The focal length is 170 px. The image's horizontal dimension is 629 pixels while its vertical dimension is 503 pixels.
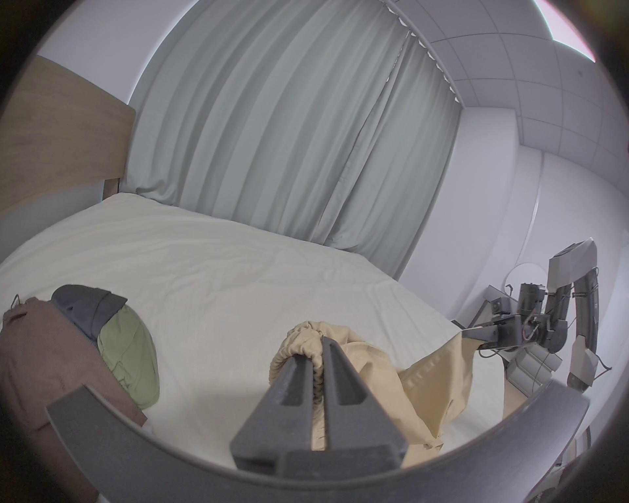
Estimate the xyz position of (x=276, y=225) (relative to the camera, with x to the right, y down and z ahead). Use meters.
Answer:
(-0.267, -0.188, 1.193)

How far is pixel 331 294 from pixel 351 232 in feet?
3.103

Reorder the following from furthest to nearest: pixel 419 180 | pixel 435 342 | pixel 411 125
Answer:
pixel 419 180 → pixel 411 125 → pixel 435 342

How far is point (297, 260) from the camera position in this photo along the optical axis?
847mm

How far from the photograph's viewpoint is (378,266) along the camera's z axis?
1.864 meters

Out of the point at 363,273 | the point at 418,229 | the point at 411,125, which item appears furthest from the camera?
the point at 418,229

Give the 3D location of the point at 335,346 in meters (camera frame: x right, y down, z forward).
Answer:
(0.011, 0.048, 0.078)

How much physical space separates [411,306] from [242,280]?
85.9 cm

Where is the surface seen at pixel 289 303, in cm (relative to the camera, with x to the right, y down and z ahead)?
(-7.3, 15.0, 47.9)

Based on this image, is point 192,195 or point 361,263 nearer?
point 192,195

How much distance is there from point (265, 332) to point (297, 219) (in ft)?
3.368

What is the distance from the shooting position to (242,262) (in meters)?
0.583

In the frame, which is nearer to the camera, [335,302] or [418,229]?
[335,302]

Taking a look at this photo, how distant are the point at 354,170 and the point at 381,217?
0.584 metres

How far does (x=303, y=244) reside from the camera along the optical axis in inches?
47.11

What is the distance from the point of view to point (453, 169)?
1.621m

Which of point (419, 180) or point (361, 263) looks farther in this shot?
point (419, 180)

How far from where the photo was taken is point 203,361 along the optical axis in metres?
0.219

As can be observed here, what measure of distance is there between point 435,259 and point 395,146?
1.332 m

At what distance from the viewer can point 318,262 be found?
94.4cm

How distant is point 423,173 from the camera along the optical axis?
1.547m

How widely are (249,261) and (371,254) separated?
1426 mm

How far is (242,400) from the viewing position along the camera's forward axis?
19.0 cm
